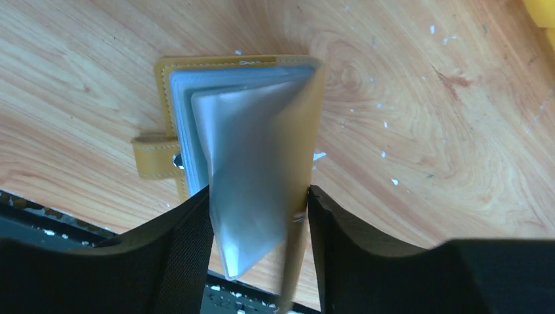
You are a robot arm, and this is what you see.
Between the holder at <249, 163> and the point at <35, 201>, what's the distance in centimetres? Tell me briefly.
Estimated: 13.1 cm.

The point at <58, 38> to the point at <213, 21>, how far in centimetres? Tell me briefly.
Around 6.8 cm, point to point.

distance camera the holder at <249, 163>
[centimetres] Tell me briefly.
13.0 cm from the camera.

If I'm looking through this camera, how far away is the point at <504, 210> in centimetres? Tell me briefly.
Looks like 22.6 cm.

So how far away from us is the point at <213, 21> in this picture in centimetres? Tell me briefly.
It's about 12.7 cm away.

